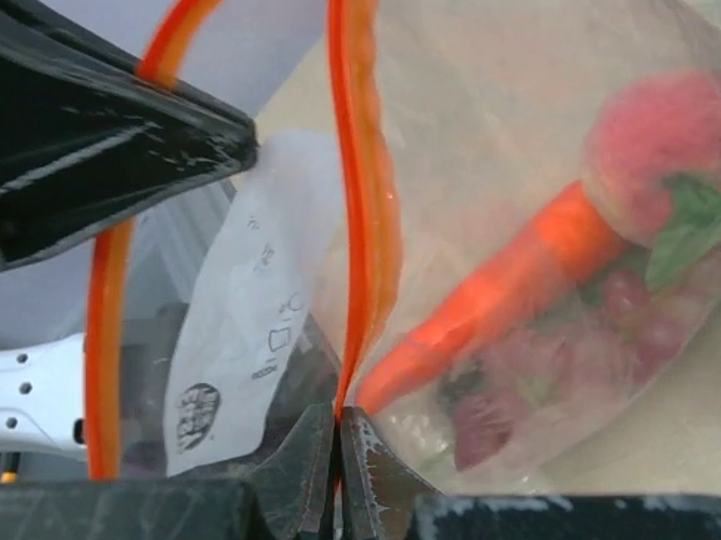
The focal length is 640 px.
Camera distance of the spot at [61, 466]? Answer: It's roughly 59.4 centimetres from the lens.
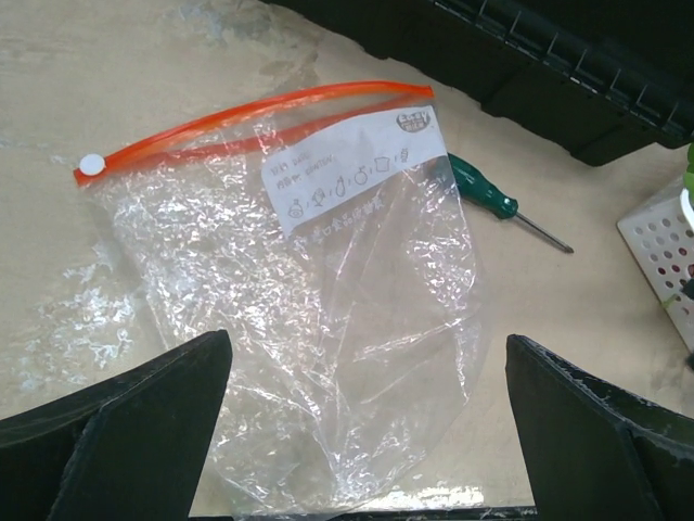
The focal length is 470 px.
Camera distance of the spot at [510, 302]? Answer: It's roughly 39.5 centimetres from the lens.
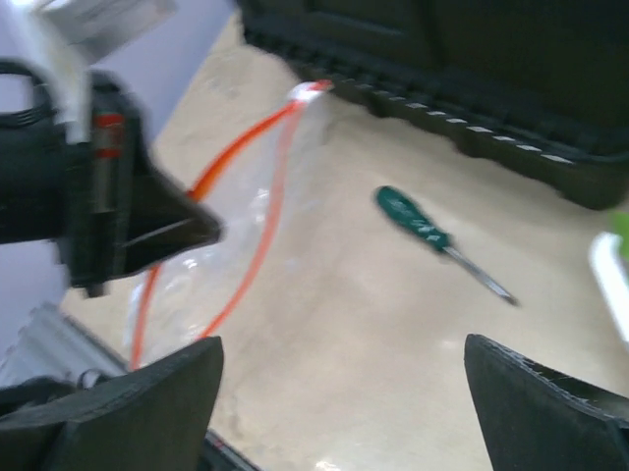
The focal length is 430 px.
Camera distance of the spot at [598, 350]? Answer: It's roughly 28.5 centimetres from the lens.
